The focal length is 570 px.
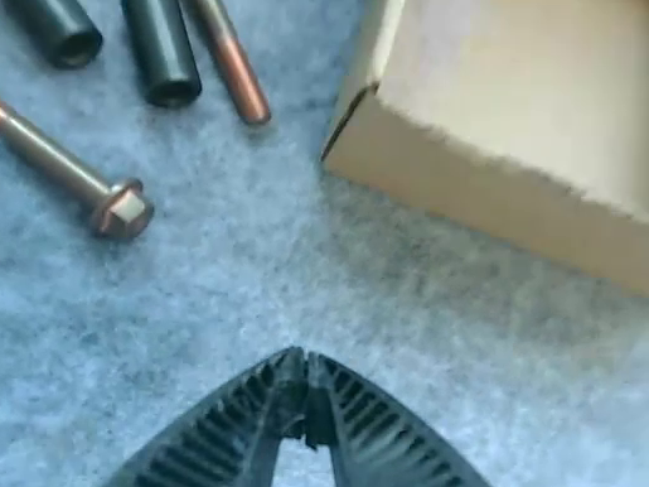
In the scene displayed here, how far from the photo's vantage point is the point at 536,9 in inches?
9.31

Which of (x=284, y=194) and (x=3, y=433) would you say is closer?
(x=3, y=433)

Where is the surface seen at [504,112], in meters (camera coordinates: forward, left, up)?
(0.219, -0.070, 0.050)

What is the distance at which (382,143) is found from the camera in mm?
163

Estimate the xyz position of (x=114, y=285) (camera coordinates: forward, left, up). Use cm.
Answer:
(16.7, 6.1, -1.2)

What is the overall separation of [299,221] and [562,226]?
0.282 ft

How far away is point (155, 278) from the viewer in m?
0.171

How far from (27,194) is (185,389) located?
7.2 centimetres

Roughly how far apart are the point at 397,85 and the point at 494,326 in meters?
0.093

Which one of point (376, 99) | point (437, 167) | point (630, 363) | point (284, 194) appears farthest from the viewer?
point (630, 363)

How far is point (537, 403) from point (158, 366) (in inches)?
4.99

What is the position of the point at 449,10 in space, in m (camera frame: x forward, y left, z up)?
(0.224, -0.049, 0.091)

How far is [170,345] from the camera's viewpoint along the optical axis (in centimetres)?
16.7

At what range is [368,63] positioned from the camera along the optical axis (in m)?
0.151

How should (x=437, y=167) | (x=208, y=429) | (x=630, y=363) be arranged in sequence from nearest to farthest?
(x=208, y=429) → (x=437, y=167) → (x=630, y=363)

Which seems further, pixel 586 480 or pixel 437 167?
pixel 586 480

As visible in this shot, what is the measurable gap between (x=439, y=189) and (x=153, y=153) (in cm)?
9.1

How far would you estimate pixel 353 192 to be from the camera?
0.196 meters

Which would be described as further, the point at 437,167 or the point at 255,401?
the point at 437,167

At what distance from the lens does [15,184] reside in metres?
0.167

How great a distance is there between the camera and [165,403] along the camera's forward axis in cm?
16.2

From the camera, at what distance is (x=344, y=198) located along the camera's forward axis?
19.4cm

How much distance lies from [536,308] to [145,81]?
0.502 ft
